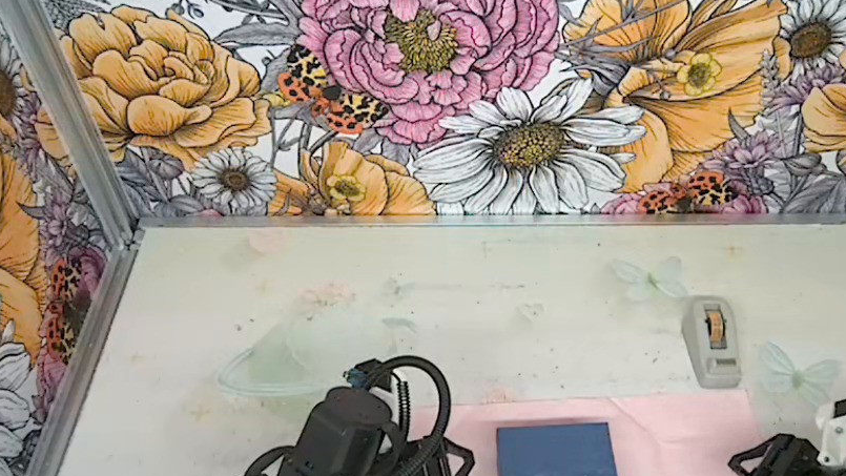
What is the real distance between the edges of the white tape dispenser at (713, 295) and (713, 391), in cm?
13.2
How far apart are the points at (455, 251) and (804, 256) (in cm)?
53.9
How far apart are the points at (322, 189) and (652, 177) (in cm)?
51.7
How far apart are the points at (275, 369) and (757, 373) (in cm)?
64.6
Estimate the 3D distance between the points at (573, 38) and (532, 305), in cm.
36.9
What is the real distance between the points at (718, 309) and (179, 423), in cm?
72.5
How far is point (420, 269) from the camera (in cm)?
119.5
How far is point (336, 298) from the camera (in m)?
1.150
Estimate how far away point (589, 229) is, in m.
1.266
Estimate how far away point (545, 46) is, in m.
1.065
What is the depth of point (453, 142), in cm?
117.2
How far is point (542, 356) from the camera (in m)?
1.096
